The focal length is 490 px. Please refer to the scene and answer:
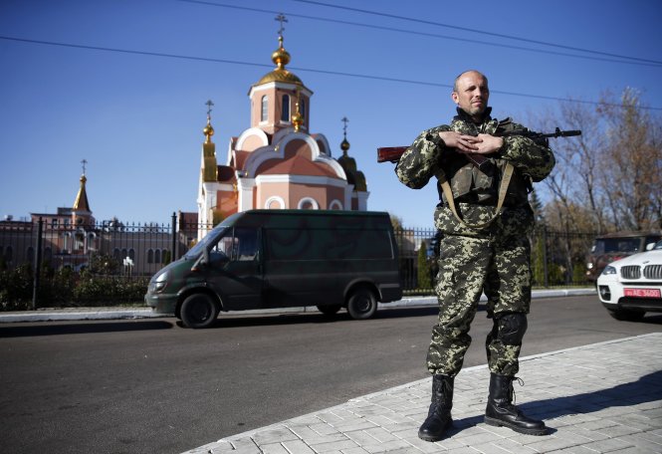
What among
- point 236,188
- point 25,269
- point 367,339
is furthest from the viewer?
point 236,188

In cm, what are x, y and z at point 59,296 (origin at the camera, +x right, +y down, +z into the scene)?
(-719, 183, 1301)

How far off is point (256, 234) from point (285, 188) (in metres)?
19.7

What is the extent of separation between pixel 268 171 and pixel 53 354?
24134mm

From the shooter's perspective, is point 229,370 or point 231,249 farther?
point 231,249

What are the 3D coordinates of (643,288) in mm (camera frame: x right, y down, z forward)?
(4968, 973, 7812)

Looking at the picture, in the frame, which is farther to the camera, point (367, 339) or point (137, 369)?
point (367, 339)

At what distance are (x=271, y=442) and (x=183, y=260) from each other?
7122mm

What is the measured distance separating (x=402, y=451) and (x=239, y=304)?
7.23 meters

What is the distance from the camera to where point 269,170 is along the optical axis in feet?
98.9

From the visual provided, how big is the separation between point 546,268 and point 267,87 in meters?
24.2

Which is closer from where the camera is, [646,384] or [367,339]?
[646,384]

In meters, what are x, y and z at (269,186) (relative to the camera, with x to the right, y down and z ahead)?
(-3.74, -2.44, 29.77)

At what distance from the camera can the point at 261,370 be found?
5.43 metres

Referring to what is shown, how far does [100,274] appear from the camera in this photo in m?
14.0

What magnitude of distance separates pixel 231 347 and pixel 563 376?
14.3 ft

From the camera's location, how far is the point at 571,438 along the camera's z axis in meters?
2.75

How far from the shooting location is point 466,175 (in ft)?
9.77

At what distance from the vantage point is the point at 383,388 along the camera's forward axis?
456 cm

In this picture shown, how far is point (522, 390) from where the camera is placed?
153 inches

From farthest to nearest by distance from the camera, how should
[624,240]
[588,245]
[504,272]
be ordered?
[588,245]
[624,240]
[504,272]

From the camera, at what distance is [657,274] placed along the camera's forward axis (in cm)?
760

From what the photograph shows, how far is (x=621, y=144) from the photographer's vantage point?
27.6 m
